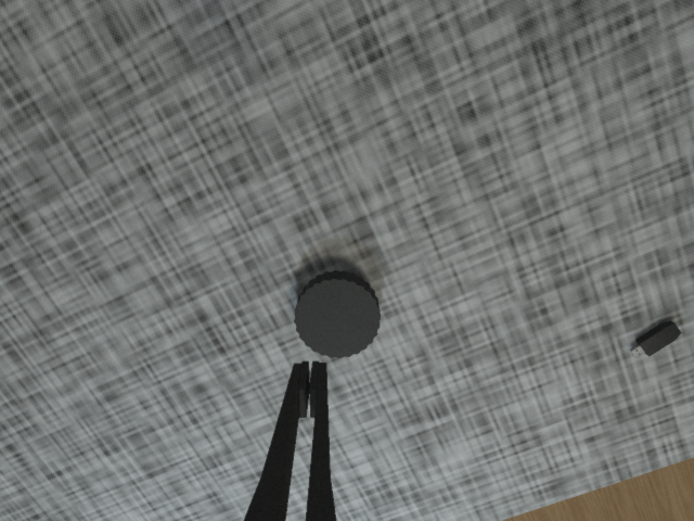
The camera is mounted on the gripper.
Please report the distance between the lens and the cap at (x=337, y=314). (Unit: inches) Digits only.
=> 11.6
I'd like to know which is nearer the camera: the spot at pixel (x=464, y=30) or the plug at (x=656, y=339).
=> spot at pixel (x=464, y=30)
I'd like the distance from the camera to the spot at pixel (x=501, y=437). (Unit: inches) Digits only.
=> 13.5
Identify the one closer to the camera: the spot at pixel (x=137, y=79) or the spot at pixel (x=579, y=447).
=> spot at pixel (x=137, y=79)
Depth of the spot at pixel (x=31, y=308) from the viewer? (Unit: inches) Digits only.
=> 12.5
